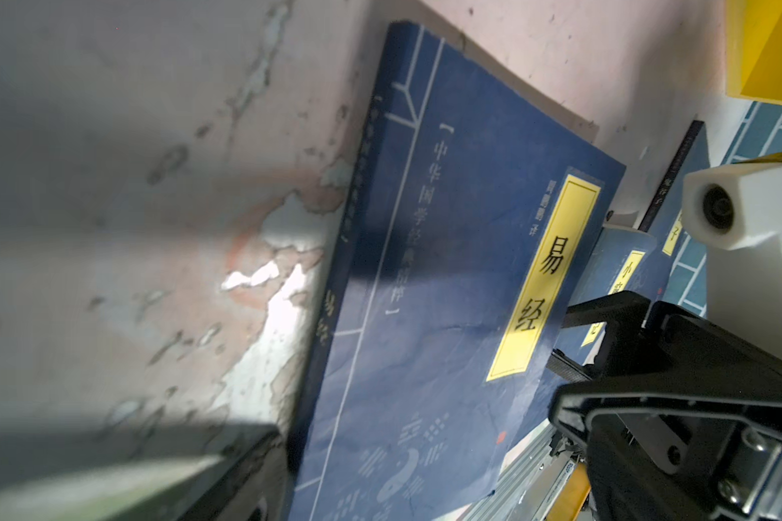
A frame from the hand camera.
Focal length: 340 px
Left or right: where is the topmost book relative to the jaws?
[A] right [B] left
[A] right
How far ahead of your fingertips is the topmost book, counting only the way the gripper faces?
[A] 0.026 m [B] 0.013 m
[A] 0.026 m
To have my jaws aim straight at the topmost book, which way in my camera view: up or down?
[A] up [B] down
[A] up
